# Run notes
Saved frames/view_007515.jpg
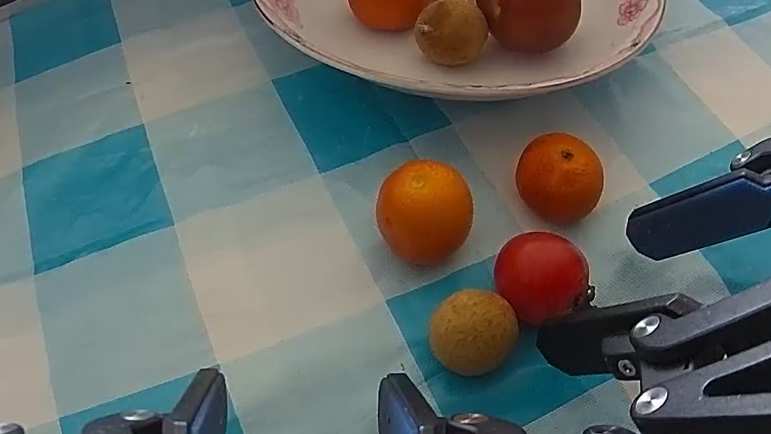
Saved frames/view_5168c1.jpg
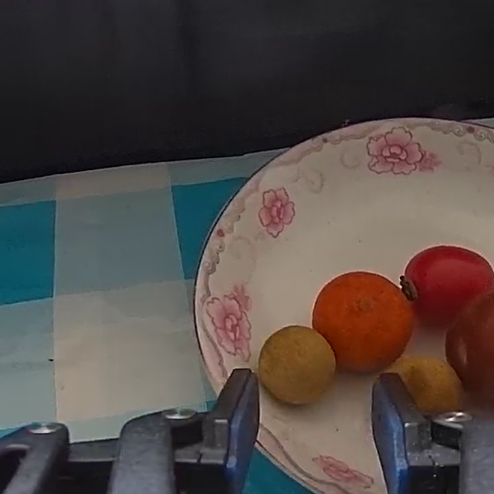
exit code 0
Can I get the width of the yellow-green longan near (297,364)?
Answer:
Something like 2.6 cm.
